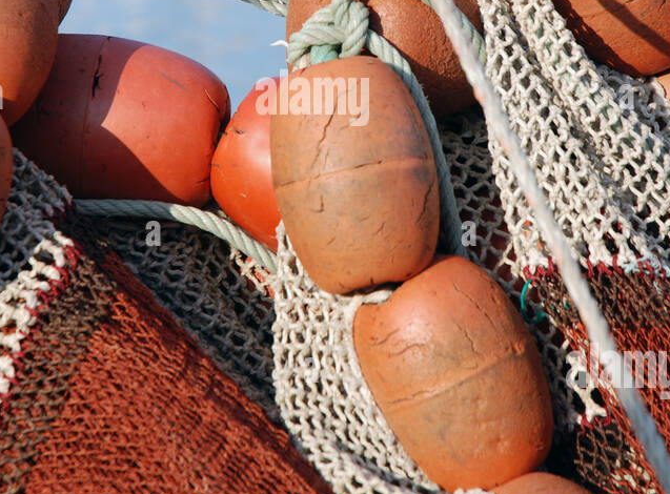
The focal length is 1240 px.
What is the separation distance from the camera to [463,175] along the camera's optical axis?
217cm

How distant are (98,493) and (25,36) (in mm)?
740

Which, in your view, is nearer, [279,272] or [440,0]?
[440,0]

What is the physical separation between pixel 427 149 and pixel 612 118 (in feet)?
1.30

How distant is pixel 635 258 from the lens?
204 centimetres

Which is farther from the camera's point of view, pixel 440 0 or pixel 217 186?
pixel 217 186

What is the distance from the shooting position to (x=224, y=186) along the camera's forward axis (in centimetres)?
226

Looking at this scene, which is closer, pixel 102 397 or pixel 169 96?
pixel 102 397

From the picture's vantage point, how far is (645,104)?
2.21m

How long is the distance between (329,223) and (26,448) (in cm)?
57

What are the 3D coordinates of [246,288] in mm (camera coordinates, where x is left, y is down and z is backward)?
(168, 78, -2353)

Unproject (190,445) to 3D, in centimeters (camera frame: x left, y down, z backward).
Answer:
(22, 30, -187)

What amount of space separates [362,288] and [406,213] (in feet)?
0.52

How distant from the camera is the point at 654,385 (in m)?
1.97

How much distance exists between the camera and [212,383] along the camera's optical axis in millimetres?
1992

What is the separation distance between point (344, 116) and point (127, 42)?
69cm

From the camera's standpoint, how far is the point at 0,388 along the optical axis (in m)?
1.91

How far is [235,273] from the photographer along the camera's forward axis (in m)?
2.37

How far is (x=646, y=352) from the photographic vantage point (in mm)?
1997

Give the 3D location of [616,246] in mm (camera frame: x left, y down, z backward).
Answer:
(-464, -2, -2049)

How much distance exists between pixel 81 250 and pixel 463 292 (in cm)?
63
